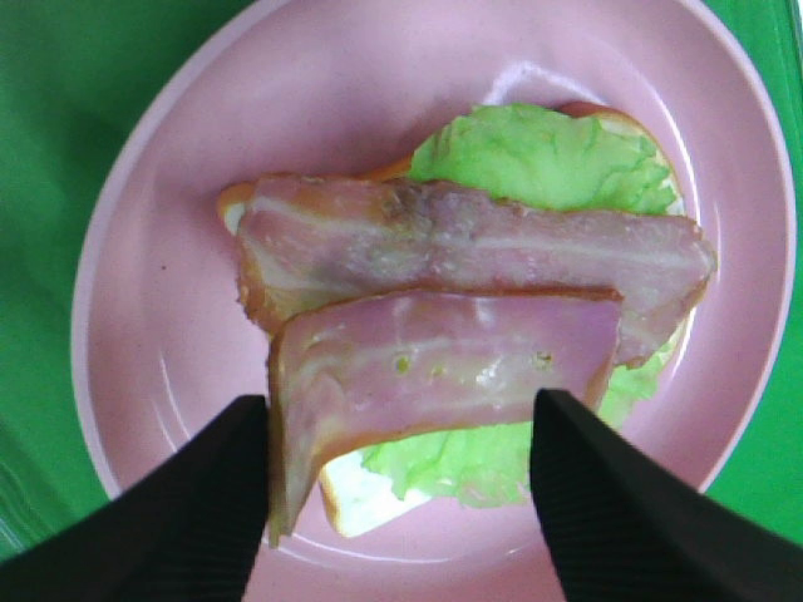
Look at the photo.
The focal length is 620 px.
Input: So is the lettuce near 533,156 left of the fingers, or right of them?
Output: right
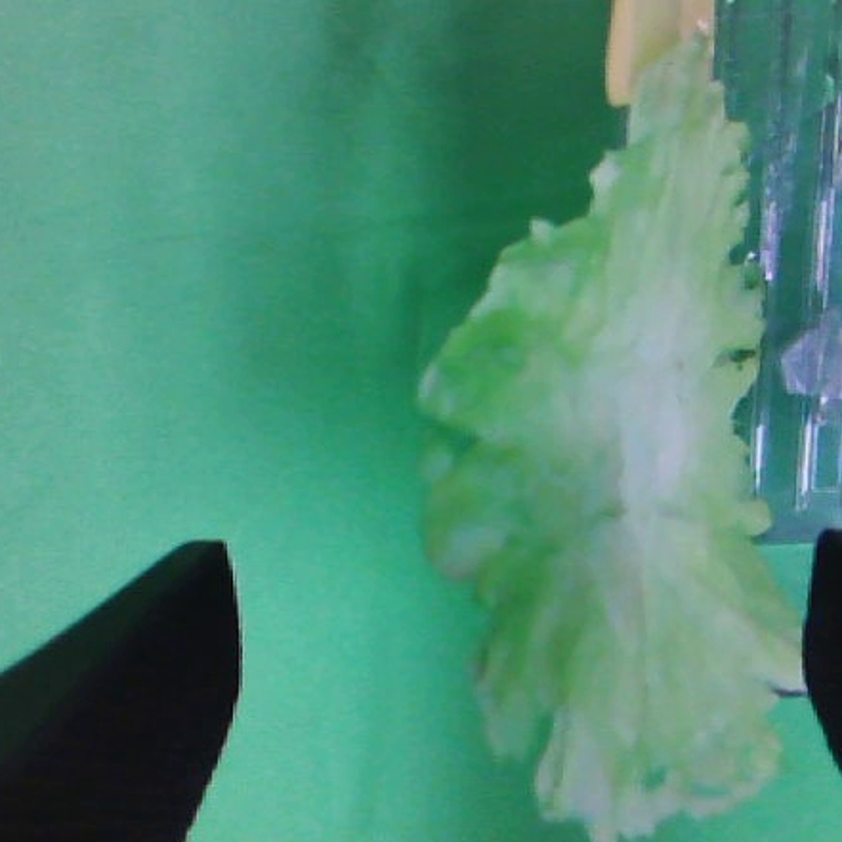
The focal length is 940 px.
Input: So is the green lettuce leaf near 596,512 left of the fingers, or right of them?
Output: right
